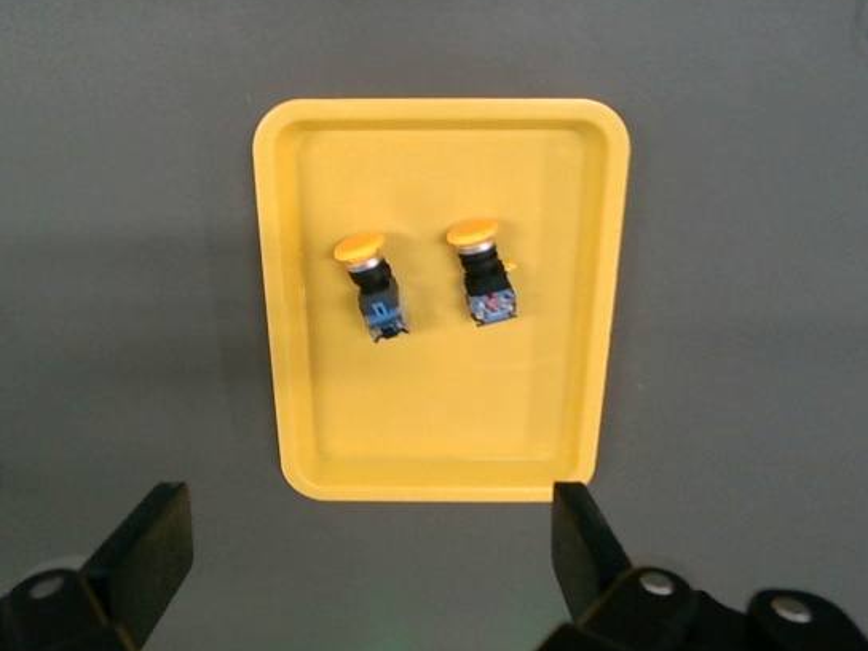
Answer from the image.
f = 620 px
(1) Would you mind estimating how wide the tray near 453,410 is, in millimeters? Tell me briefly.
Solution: I'd say 264 millimeters.
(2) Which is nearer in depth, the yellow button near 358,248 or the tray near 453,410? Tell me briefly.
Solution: I'd say the yellow button.
